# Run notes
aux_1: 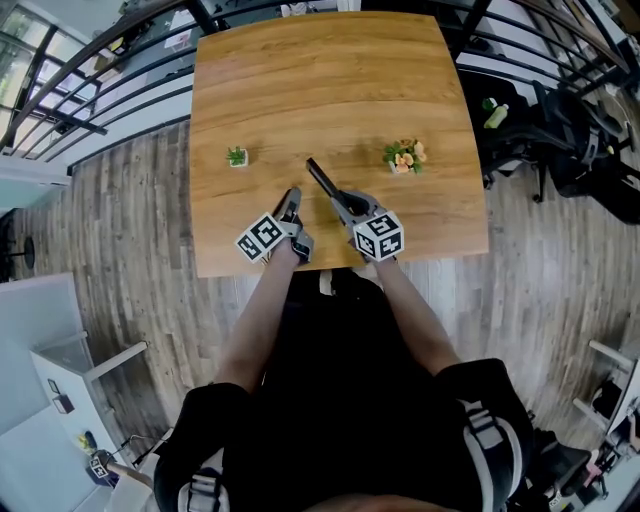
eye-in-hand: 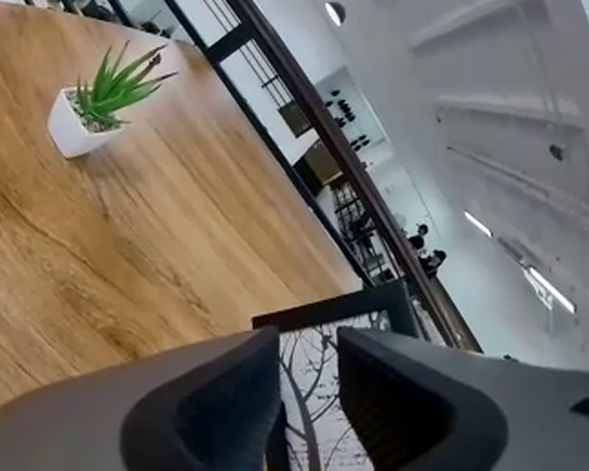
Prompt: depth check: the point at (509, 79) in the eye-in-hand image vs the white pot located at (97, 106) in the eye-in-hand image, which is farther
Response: Measured from the camera, the farther of the point at (509, 79) in the eye-in-hand image and the white pot located at (97, 106) in the eye-in-hand image is the point at (509, 79) in the eye-in-hand image.

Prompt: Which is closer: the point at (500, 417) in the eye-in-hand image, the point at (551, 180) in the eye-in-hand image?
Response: When the point at (500, 417) in the eye-in-hand image and the point at (551, 180) in the eye-in-hand image are compared by distance to the camera, the closer is the point at (500, 417) in the eye-in-hand image.

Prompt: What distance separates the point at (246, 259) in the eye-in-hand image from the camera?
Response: The distance from the camera to the point at (246, 259) in the eye-in-hand image comes out to 0.42 m.

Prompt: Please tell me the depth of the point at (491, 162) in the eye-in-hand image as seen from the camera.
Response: The estimated depth of the point at (491, 162) in the eye-in-hand image from the camera is 4.16 m.

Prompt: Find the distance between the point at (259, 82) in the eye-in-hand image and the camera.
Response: In camera coordinates, the point at (259, 82) in the eye-in-hand image has a depth of 5.12 m.

